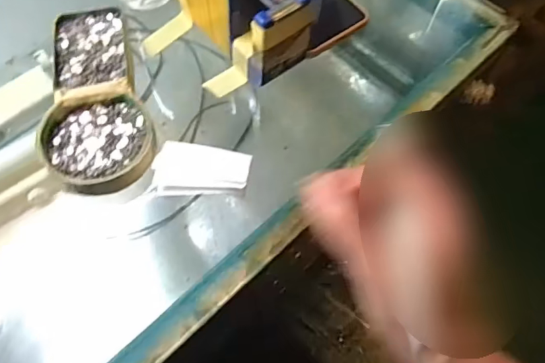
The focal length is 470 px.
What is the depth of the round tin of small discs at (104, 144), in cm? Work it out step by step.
Edges: (37, 144), (156, 144)
Physical size: about 8.8 cm
Size in pixels = 156 - 37 = 119 px
Distance = focal length * physical size / size in pixels = 470 * 8.8 / 119 = 34.8 cm
